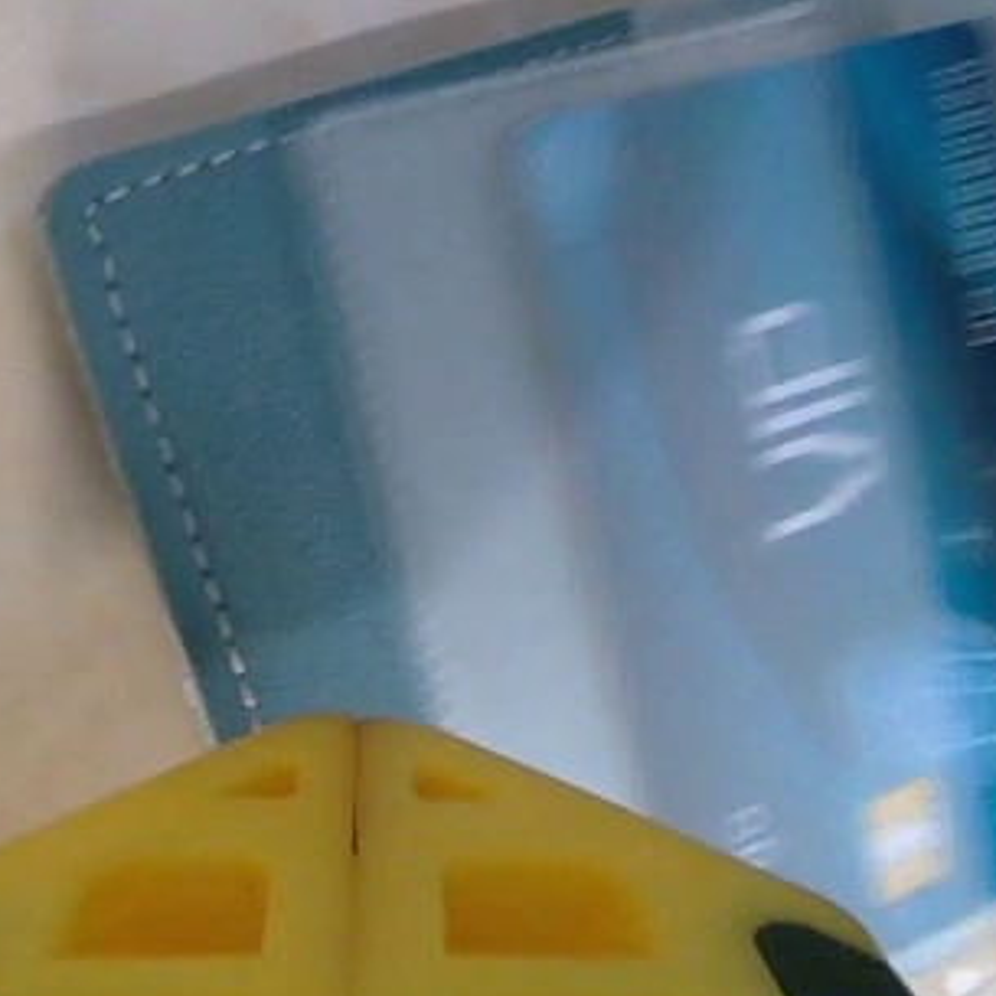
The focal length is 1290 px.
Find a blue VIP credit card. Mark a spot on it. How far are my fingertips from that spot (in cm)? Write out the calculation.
Where the fingertips would meet: at (355, 786), depth ~ 9.4 cm
Blue VIP credit card: at (791, 266), depth ~ 11.4 cm
Ahead = object depth - fingertip depth = 11.4 - 9.4 = 2.0 cm
Right of the fingertips ~ 3.9 cm
Down from the fingertips ~ -3.9 cm
Distance = sqrt(ahead**2 + right**2 + down**2) = sqrt(2.0**2 + 3.9**2 + (-3.9)**2) = 5.9 cm
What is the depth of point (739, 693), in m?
0.115
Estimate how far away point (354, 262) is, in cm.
10.2
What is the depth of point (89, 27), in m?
0.103
